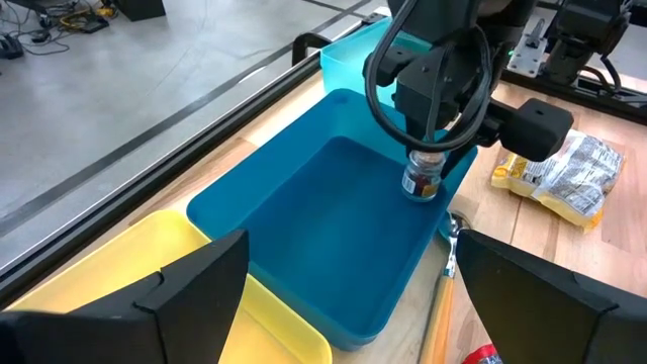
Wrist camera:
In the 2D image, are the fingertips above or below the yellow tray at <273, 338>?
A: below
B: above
B
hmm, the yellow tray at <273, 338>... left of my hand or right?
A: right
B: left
B
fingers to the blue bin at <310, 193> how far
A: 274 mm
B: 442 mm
A
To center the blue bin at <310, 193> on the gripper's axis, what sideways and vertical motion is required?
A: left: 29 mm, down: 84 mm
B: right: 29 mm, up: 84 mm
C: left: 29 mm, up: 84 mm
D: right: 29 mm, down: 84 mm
A
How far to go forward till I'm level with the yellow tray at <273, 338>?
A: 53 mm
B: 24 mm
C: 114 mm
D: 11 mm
C
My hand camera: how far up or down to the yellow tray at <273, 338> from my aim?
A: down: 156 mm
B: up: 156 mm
A
